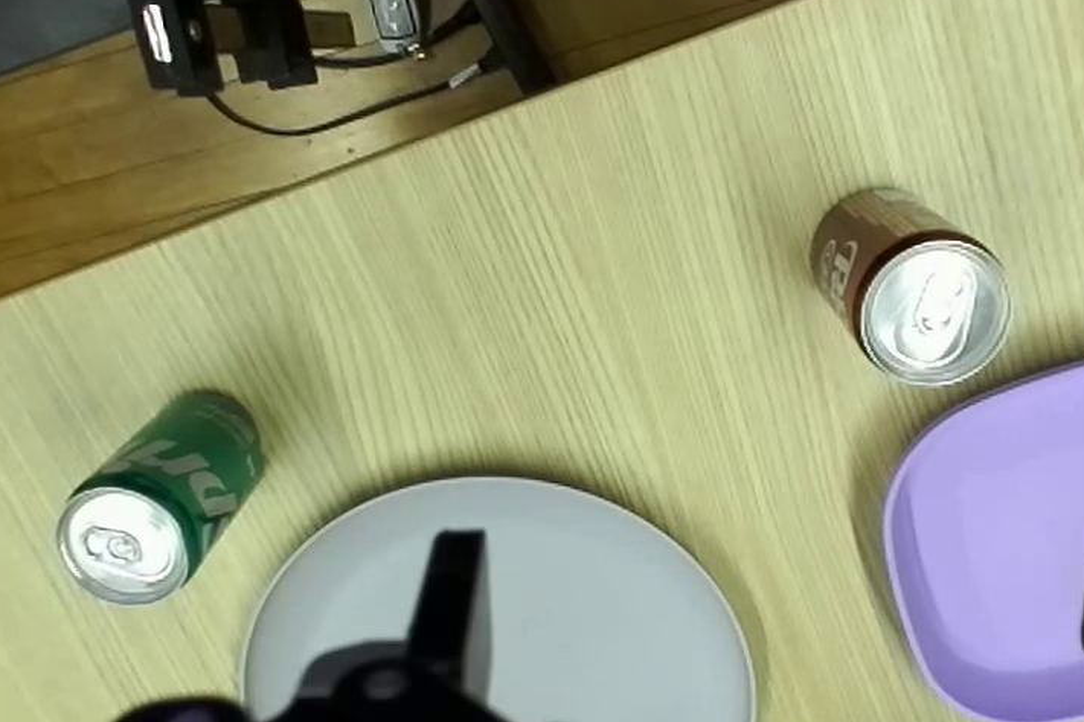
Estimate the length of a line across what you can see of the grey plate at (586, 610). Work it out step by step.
True size ≈ 24.9 cm
Edges: (277, 572), (754, 675)
Apparent size = √((754 - 277)² + (675 - 572)²) = 488 px
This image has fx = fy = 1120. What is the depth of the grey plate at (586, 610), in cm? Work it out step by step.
Distance from the camera = focal length × true size / apparent size = 1120 × 24.9 / 488 = 57.1 cm
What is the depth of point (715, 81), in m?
0.476
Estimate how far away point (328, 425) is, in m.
0.543
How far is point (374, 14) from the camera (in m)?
1.252
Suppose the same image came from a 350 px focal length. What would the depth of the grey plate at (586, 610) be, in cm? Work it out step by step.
Distance from the camera = focal length × true size / apparent size = 350 × 24.9 / 488 = 17.9 cm
